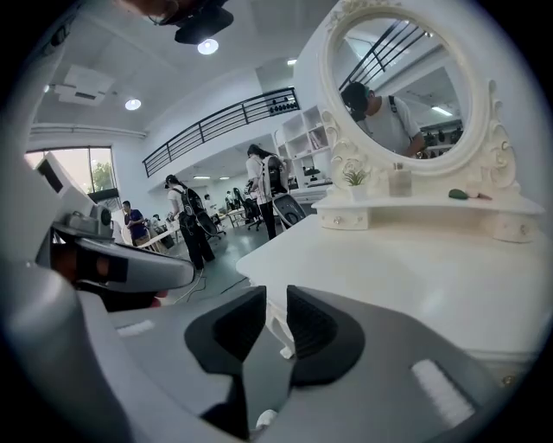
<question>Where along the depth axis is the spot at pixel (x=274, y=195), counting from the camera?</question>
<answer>1.54 metres</answer>
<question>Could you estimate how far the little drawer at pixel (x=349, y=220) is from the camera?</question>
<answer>0.37 metres</answer>
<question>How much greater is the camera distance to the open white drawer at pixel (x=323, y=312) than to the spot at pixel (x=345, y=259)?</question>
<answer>I can't find the open white drawer in this picture.</answer>
